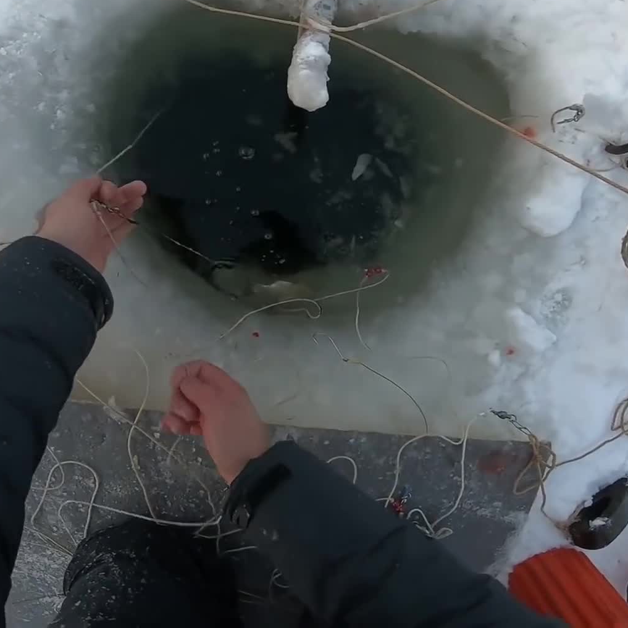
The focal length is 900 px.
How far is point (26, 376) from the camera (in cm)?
92.0
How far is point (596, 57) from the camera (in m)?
1.165
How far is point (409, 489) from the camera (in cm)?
119.5
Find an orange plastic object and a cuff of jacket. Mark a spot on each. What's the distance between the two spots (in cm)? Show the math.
Orange plastic object: pixel (571, 591), depth ~ 119.1 cm
Cuff of jacket: pixel (62, 268), depth ~ 100.6 cm
Difference across the image ~ 74.9 cm
Depth difference = 119.1 - 100.6 = 18.5 cm
Total distance = sqrt(difference across the image**2 + depth difference**2) = sqrt(74.9**2 + 18.5**2) = 77.2 cm
